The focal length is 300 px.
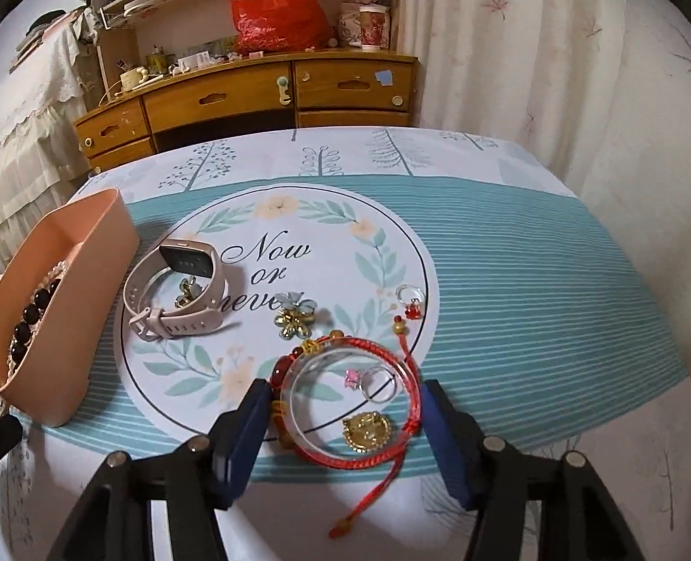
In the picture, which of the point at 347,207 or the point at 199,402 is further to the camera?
the point at 347,207

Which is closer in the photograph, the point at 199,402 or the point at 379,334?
the point at 199,402

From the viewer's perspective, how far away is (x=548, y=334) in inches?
5.58

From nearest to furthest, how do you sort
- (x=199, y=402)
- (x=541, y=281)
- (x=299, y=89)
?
1. (x=199, y=402)
2. (x=541, y=281)
3. (x=299, y=89)

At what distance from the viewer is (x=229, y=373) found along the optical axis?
0.420 ft

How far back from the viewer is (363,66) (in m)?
0.675

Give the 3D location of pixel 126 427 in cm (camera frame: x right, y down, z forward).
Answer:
(-10.9, 7.0, 10.4)

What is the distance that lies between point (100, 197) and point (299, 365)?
21.7cm

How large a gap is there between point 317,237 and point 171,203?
0.502ft

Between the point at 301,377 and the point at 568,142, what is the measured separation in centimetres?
45.0

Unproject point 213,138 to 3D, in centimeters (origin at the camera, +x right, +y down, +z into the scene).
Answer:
(-42.2, -46.5, 81.6)

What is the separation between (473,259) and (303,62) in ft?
2.590

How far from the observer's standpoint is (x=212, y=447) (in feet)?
0.216

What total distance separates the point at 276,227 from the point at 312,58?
2.416ft

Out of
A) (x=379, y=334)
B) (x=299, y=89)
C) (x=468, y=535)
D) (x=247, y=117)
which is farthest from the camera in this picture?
(x=247, y=117)

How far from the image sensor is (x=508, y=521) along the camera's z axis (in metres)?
0.039

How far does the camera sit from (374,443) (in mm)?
105

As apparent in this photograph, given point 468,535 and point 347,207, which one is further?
point 347,207

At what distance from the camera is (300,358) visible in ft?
0.416

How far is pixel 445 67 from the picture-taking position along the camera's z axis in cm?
51.7

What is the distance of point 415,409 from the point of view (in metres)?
0.114

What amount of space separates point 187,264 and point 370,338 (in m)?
0.117

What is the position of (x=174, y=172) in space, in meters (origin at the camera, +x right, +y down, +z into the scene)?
(-0.189, -0.124, 0.277)
